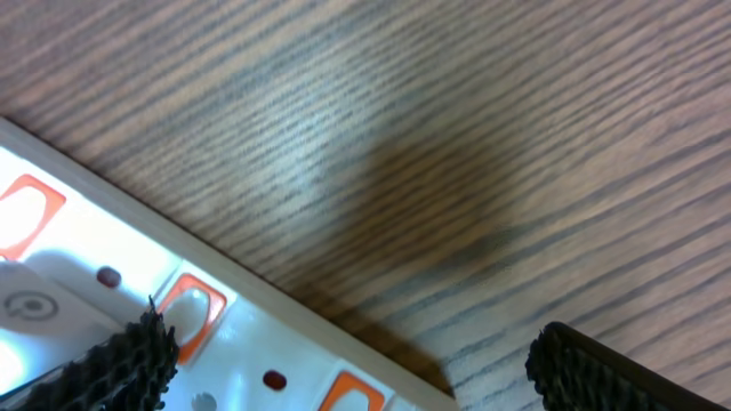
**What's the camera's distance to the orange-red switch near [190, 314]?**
It's about 10.3 cm away.

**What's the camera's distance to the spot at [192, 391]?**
It's about 10.1 cm away.

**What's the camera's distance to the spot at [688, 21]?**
It's about 11.2 cm away.

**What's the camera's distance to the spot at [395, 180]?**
It's about 12.0 cm away.

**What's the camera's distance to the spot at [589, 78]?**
It's about 11.4 cm away.

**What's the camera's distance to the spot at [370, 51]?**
It's about 11.6 cm away.

